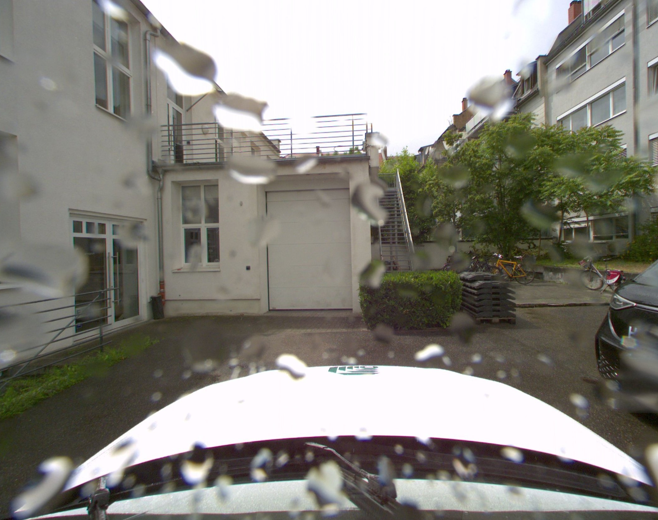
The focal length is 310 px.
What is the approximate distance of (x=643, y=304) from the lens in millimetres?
2571

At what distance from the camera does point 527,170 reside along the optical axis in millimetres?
12629

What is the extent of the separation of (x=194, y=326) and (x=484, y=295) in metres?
7.03

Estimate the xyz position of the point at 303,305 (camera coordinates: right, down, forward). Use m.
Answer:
(-0.71, 1.27, 8.84)

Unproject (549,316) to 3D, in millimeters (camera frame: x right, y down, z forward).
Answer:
(4775, 1210, 6327)

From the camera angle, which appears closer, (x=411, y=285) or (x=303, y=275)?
(x=411, y=285)

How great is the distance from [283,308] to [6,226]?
5.70 metres

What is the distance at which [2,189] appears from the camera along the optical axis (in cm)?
543

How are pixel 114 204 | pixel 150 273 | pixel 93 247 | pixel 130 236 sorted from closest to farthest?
pixel 114 204
pixel 130 236
pixel 150 273
pixel 93 247

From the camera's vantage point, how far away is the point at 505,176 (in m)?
13.2

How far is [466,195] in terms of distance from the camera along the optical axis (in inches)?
545

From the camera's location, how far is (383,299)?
19.1 feet

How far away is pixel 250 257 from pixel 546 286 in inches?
370

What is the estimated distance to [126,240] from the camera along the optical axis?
7.71 m

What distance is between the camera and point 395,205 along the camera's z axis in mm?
16226

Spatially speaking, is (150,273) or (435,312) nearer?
(435,312)

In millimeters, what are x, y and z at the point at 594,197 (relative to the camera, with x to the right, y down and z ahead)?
(10935, -2541, 11758)

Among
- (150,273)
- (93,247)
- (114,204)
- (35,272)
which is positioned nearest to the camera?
(35,272)

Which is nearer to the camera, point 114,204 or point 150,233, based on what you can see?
point 114,204

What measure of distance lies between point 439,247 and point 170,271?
49.1ft

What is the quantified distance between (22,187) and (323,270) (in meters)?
6.15

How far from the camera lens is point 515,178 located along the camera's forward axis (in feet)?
41.9

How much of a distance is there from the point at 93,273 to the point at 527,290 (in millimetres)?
12595
